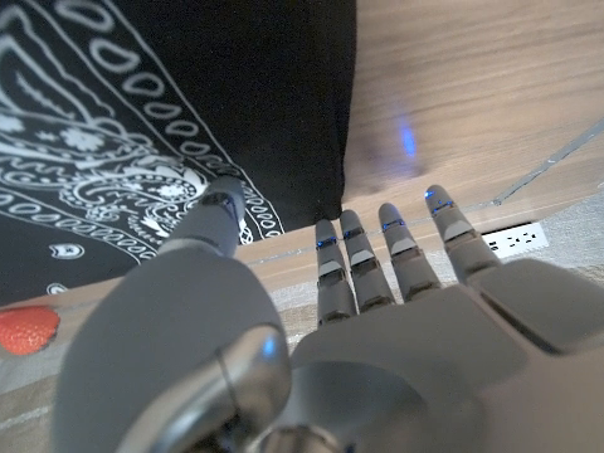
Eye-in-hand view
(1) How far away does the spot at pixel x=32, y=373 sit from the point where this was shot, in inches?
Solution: 24.6
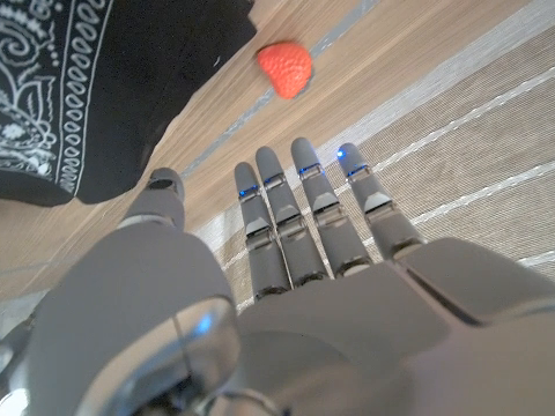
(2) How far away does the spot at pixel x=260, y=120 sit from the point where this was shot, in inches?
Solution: 13.4
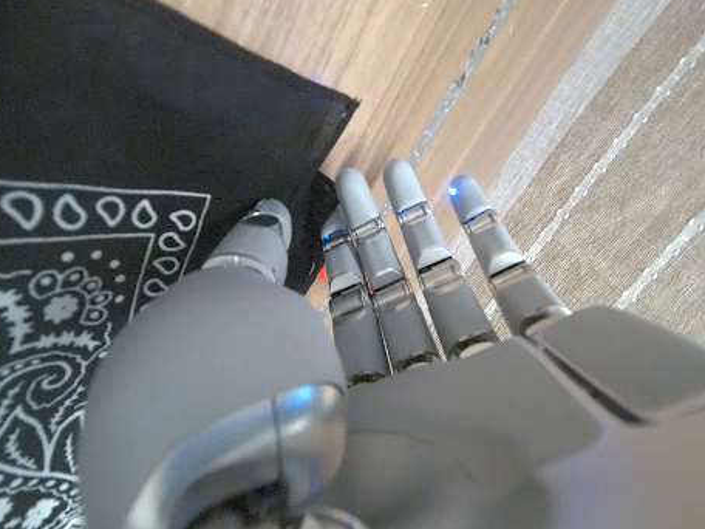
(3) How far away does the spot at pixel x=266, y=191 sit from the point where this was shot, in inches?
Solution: 5.3
